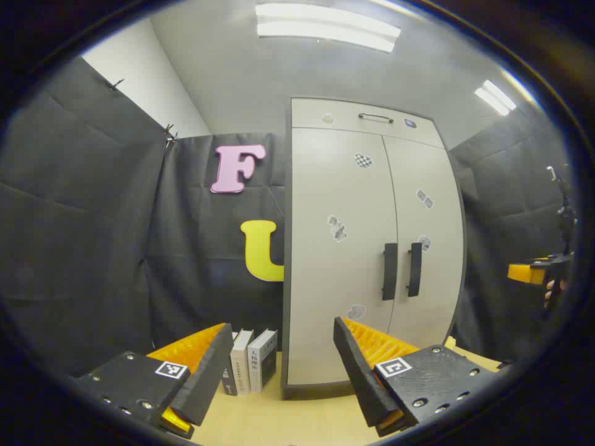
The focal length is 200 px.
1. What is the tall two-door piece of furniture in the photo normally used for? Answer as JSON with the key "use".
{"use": "storing things"}
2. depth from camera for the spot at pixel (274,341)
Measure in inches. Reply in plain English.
The camera depth at the spot at pixel (274,341) is 23.1 inches.
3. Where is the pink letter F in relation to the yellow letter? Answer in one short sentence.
The pink F is above the yellow letter, slightly to its left.
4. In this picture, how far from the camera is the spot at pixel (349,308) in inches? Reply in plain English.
The spot at pixel (349,308) appears at a camera distance of 17.1 inches.
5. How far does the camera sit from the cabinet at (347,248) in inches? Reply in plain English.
The camera sees the cabinet at (347,248) at a depth of 17.9 inches.
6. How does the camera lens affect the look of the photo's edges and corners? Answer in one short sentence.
The wide-angle lens curves the scene and leaves the corners dark.
